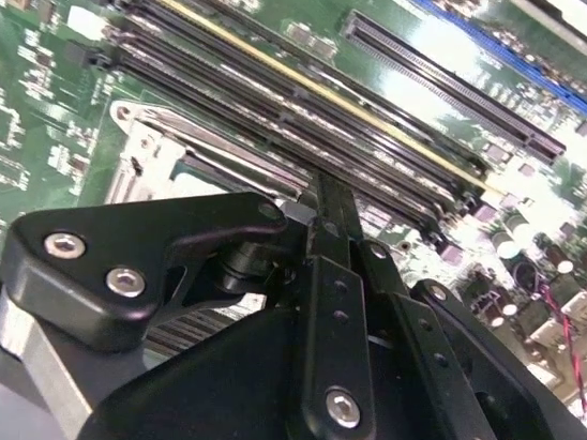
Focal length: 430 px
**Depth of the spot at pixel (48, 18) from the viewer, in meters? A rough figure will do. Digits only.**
0.15

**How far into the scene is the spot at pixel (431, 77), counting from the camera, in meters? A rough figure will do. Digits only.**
0.14

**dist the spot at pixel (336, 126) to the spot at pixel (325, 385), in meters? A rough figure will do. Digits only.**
0.11

